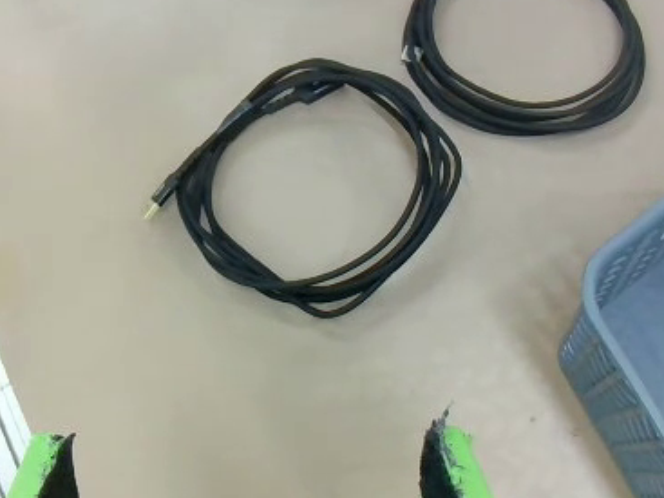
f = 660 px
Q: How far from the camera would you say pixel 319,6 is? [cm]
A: 46.6
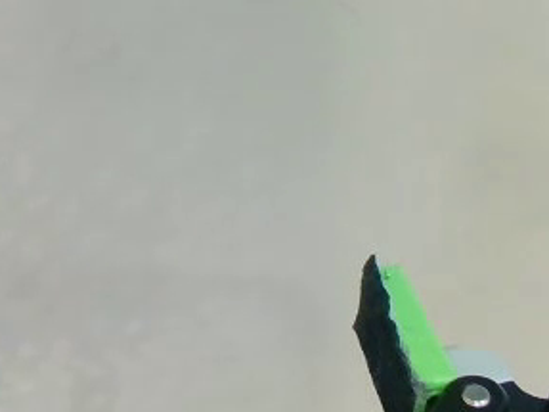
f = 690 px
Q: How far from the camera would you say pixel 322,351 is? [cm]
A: 29.6
